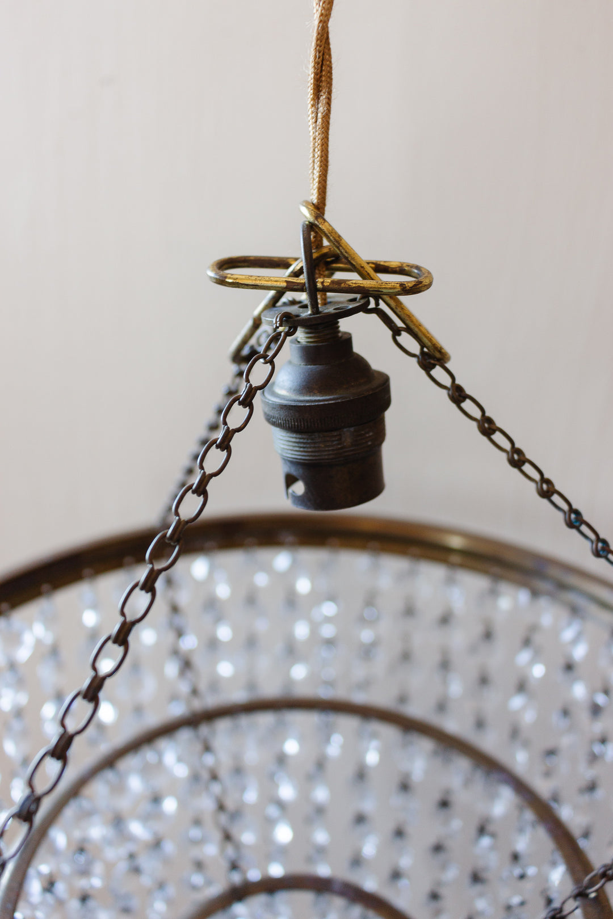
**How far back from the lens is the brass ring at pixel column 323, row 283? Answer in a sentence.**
Measured from the camera, the brass ring at pixel column 323, row 283 is 323 millimeters away.

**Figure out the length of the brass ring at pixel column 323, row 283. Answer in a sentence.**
The estimate for the length of the brass ring at pixel column 323, row 283 is 68 millimeters.

